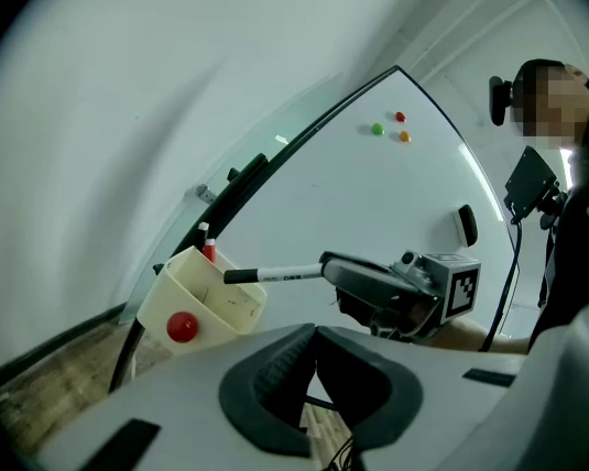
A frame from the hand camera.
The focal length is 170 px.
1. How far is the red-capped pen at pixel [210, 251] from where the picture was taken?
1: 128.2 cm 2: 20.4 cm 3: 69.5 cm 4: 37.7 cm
2
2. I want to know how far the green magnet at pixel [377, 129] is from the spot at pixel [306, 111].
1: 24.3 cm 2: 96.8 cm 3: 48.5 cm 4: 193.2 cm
2
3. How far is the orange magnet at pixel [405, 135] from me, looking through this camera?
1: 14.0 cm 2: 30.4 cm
2
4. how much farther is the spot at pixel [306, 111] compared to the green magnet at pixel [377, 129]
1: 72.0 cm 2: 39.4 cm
1
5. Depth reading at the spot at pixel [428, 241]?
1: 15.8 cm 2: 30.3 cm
2
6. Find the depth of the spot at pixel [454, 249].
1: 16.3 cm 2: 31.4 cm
2
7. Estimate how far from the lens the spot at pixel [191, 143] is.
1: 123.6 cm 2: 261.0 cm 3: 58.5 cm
3
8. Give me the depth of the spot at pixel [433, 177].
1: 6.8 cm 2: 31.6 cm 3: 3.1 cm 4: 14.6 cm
2
